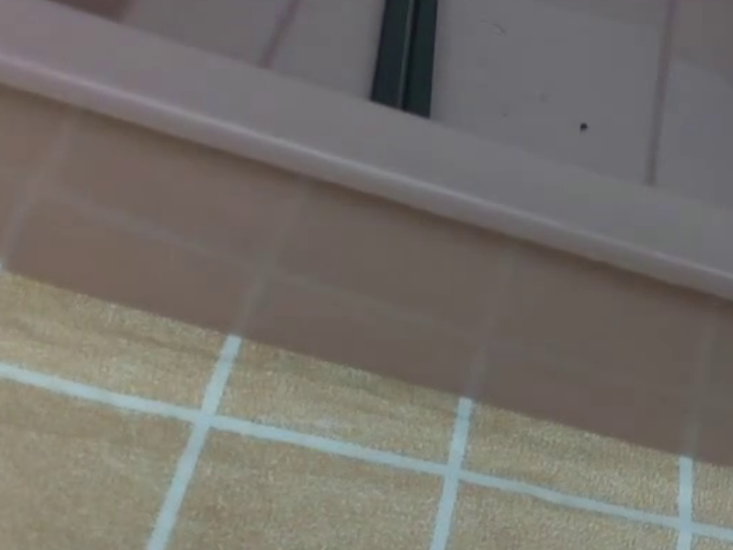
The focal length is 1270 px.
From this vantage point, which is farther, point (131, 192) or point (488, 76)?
point (488, 76)

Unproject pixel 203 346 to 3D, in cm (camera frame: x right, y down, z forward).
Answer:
(-3.1, 1.4, 25.8)

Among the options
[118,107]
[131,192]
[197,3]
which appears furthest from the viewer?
[197,3]

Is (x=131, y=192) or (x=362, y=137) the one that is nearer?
(x=362, y=137)

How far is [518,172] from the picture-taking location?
173mm

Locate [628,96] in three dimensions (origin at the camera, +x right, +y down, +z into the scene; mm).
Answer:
(69, -47, 330)

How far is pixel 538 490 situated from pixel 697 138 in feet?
0.397

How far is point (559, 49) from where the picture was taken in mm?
337

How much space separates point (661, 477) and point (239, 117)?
0.128m

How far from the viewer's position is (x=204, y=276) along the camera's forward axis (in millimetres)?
237

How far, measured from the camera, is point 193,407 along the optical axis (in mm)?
249

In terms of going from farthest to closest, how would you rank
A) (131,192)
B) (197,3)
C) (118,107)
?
(197,3), (131,192), (118,107)

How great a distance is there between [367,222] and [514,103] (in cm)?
13.0

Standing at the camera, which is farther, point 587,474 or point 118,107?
point 587,474

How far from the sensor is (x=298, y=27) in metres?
0.324

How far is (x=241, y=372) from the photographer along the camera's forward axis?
0.255 metres

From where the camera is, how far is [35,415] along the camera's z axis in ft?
0.797

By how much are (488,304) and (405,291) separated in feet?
0.048

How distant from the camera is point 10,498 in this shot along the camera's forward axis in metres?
0.232

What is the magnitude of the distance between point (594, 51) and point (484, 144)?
176mm

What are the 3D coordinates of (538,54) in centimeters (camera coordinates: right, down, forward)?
(4.5, -5.9, 33.4)

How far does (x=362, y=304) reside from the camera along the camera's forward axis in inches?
8.99
